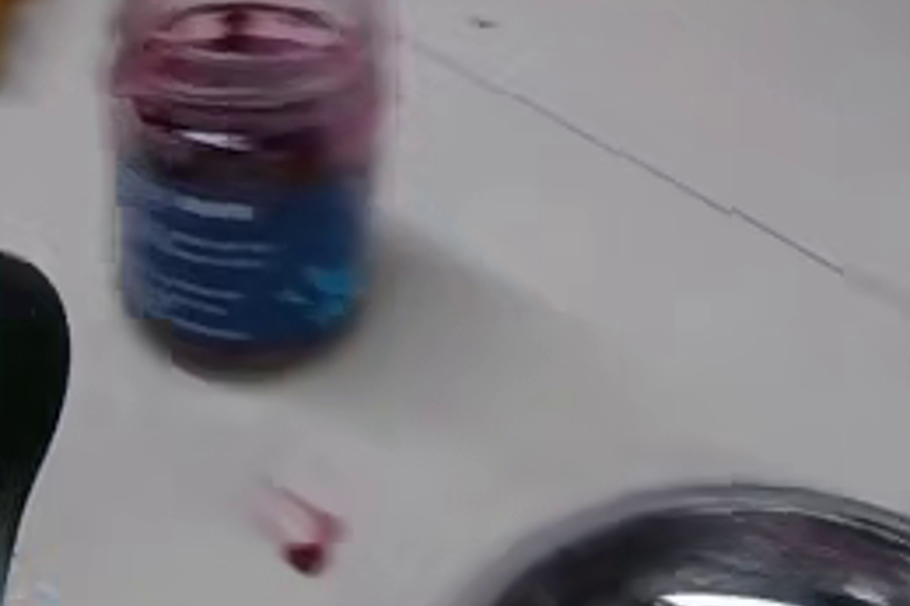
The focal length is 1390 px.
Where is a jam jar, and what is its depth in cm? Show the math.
Position in the image: (250, 89)
Endpoints: (117, 148), (376, 148)
Span in pixels = 376 - 117 = 259 px
True span ≈ 5.0 cm
Distance from the camera = focal length · true span / span in pixels = 1390 · 5.0 / 259 = 26.8 cm
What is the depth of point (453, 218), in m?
0.34
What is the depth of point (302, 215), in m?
0.27
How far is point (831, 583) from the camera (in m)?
0.25
